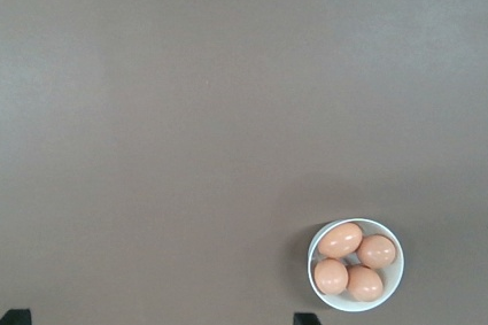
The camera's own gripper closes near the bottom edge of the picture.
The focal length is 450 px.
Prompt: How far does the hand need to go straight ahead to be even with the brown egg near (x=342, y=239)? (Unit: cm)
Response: Estimated 36.8 cm.

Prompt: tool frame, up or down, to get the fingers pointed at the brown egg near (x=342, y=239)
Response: It's down.

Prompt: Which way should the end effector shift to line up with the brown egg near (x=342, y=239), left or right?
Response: Right for the brown egg near (x=342, y=239).

